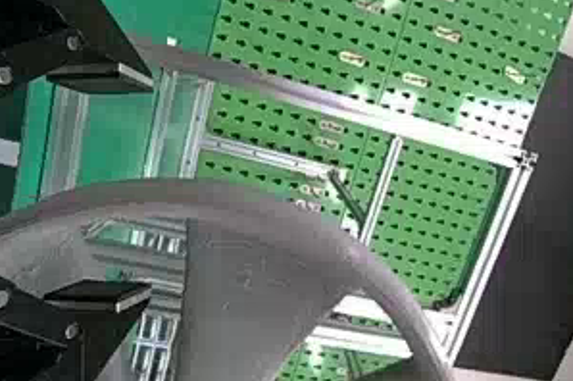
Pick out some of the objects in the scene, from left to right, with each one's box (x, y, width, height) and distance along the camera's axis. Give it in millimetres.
1. aluminum profile frame: [40, 87, 48, 109]; 346 mm
2. aluminum profile frame: [90, 38, 446, 326]; 454 mm
3. green perforated panel: [371, 142, 131, 164]; 1343 mm

